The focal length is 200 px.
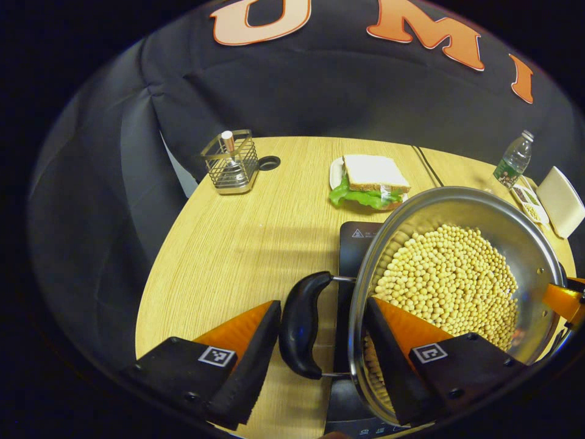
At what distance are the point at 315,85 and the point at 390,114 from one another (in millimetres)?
203

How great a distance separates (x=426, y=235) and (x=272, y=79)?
47.3cm

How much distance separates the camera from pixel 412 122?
379mm

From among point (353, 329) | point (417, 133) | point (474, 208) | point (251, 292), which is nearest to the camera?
point (353, 329)

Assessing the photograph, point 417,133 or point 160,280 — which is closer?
point 160,280

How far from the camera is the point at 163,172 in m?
0.545

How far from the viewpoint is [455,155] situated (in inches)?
17.28

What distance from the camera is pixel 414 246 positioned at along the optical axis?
0.553 feet

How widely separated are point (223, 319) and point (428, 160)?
63.1 cm

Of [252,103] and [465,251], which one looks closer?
[465,251]

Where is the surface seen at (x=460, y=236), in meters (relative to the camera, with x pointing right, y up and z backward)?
(0.197, -0.022, -0.167)

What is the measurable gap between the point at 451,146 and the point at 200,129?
77.6 centimetres

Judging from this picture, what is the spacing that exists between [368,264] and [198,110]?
0.601 meters

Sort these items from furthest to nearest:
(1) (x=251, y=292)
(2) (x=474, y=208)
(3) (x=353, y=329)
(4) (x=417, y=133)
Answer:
(4) (x=417, y=133), (1) (x=251, y=292), (2) (x=474, y=208), (3) (x=353, y=329)

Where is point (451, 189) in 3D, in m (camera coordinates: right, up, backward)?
(0.157, 0.036, -0.146)

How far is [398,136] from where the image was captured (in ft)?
1.442

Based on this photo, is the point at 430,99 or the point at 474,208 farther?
the point at 430,99

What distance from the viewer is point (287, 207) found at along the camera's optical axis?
368 millimetres

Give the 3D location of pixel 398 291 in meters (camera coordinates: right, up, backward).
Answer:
(0.095, -0.075, -0.148)

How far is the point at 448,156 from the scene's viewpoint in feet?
1.430

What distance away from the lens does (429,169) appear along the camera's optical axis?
1.331 feet

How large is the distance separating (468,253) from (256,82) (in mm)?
555

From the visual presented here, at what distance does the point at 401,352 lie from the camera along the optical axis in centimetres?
6.2
